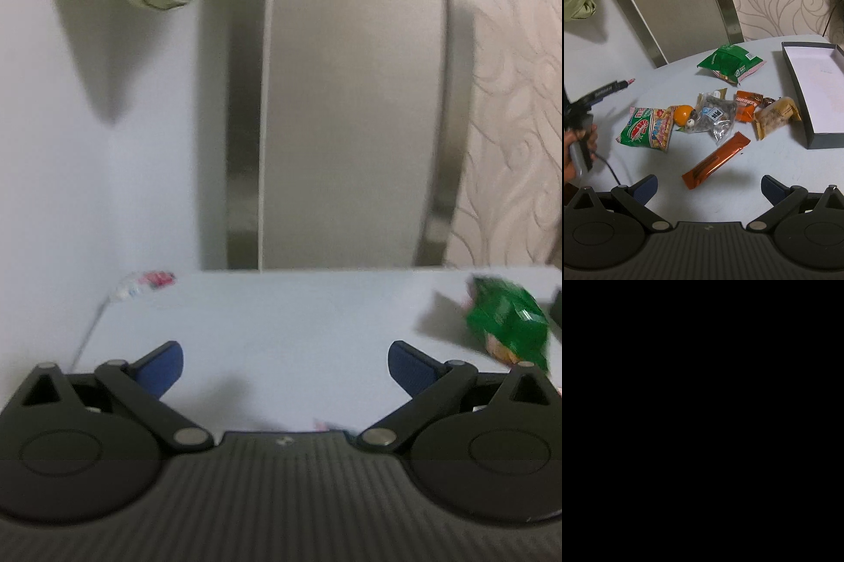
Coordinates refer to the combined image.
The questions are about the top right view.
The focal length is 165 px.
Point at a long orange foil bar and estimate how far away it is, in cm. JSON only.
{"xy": [716, 160], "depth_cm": 25.3}
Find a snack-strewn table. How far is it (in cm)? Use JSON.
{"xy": [776, 167], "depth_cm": 22.8}
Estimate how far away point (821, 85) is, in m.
0.28
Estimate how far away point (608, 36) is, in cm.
53.8
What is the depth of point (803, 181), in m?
0.20
